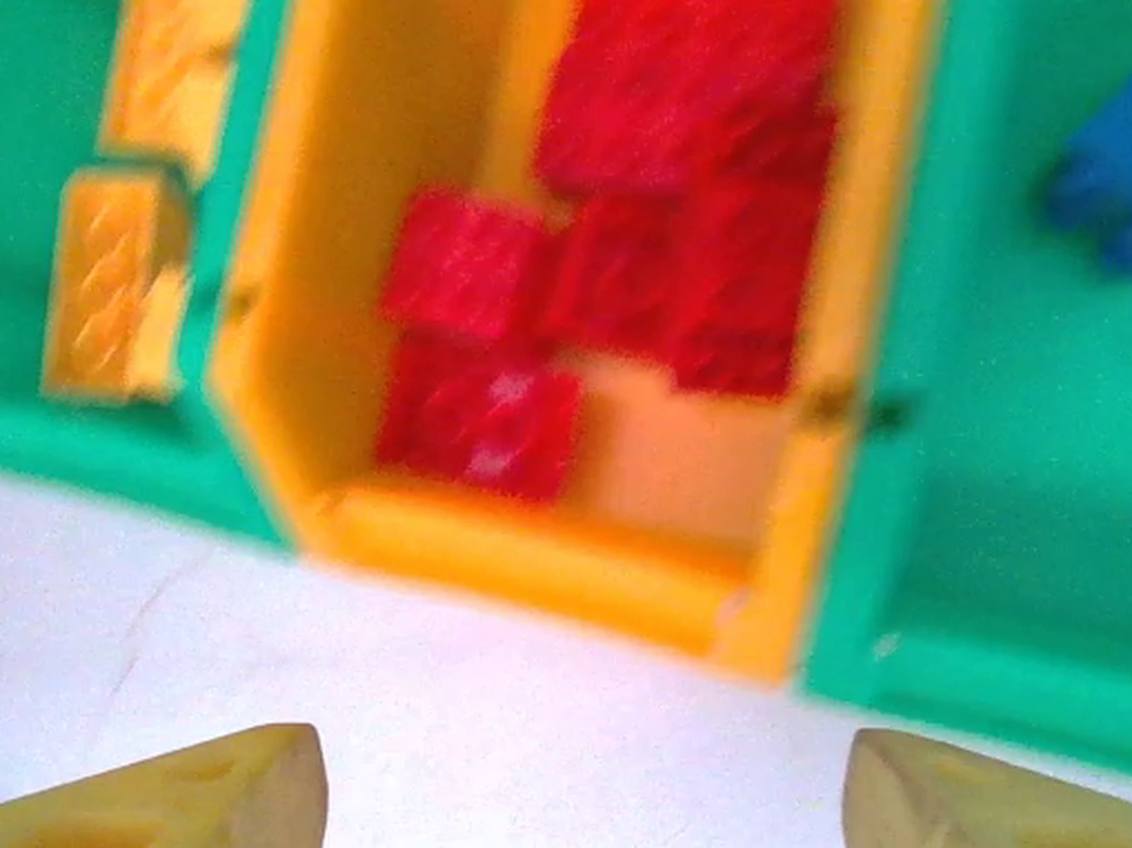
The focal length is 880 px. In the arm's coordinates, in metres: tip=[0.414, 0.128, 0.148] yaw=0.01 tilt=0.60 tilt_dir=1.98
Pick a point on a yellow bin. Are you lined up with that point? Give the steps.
Yellow bin: pixel (388, 56)
Spot straight below the gripper: (698, 652)
Offset right in the picture ≈ -0.064 m
Offset up in the picture ≈ 0.129 m
Picture right, in the arm's axes = (cos(yaw), sin(yaw)) = (cos(0.01), sin(0.01)) = (1.000, 0.010)
Picture up, in the arm's axes = (-sin(yaw), cos(yaw)) = (-0.010, 1.000)
Move = offset right × picture right + offset up × picture up = -0.064 × (1.000, 0.010) + 0.129 × (-0.010, 1.000) = (-0.065, 0.128) m
Target = tip + move = (0.414, 0.128) + (-0.065, 0.128) = (0.349, 0.256) m
Distance to move = √((-0.065)² + 0.128²) = 0.144 m
Lined up (within 0.02 m)? 0.144 ≥ 0.02, so no
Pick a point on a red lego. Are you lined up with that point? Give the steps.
Red lego: pixel (472, 261)
Spot straight below the gripper: (698, 652)
Offset right in the picture ≈ -0.049 m
Offset up in the picture ≈ 0.086 m
Picture right, in the arm's axes = (cos(yaw), sin(yaw)) = (cos(0.01), sin(0.01)) = (1.000, 0.010)
Picture up, in the arm's axes = (-sin(yaw), cos(yaw)) = (-0.010, 1.000)
Move = offset right × picture right + offset up × picture up = -0.049 × (1.000, 0.010) + 0.086 × (-0.010, 1.000) = (-0.050, 0.086) m
Target = tip + move = (0.414, 0.128) + (-0.050, 0.086) = (0.364, 0.214) m
Distance to move = √((-0.050)² + 0.086²) = 0.099 m
Lined up (within 0.02 m)? 0.099 ≥ 0.02, so no
